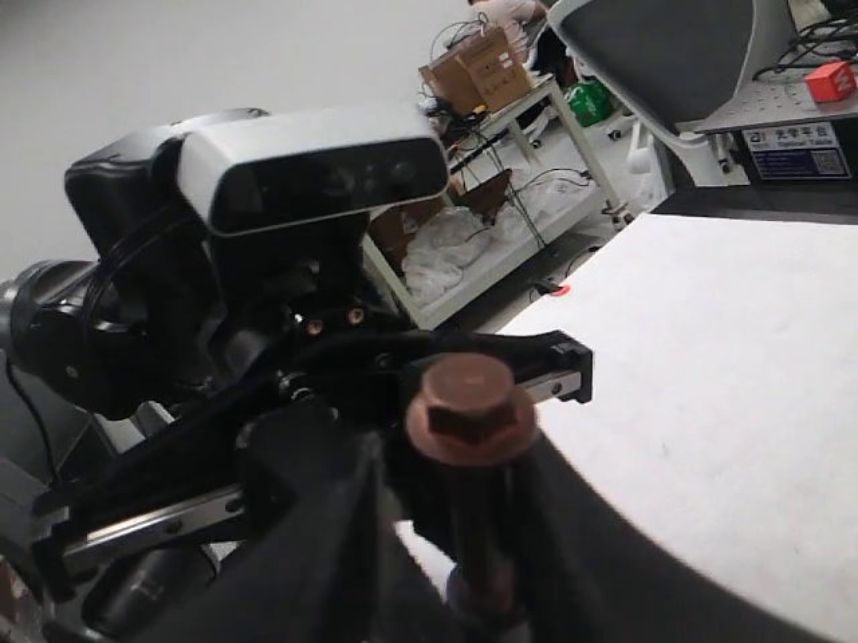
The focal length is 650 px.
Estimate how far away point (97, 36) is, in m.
2.990
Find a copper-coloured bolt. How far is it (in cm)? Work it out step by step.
Position in the image: (469, 418)
Edge pixels: (408, 409), (534, 409)
Size in pixels = 534 − 408 = 126 px
Real size ≈ 1.8 cm
Depth = focal length × real size ÷ size in pixels = 650 × 1.8 ÷ 126 = 9.3 cm
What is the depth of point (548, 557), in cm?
7.8
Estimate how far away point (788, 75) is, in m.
0.783
